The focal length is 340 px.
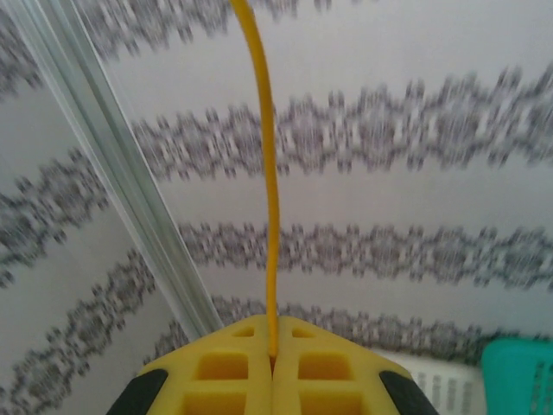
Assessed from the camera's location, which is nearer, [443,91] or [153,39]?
[443,91]

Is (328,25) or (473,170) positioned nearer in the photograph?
(328,25)

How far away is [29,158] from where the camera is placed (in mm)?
303

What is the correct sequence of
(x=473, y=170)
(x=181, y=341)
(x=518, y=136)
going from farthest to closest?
(x=181, y=341), (x=473, y=170), (x=518, y=136)

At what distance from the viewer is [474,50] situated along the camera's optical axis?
22.9 cm

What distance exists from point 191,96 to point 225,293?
0.920 feet

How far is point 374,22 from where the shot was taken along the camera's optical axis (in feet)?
0.78

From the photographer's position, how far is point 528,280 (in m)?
0.31

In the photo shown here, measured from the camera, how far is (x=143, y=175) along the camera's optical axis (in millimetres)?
393

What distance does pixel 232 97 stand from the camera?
12.13 inches

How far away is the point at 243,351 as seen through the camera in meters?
0.07

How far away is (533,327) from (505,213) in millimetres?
147

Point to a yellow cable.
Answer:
(273, 216)

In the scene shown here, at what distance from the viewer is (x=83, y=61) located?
12.61 inches

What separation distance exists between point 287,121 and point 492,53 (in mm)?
157

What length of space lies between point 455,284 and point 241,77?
29.1 centimetres

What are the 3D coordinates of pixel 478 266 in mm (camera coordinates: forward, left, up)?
(323, -199, -54)

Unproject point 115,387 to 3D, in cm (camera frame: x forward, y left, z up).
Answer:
(39.4, 18.2, -20.7)
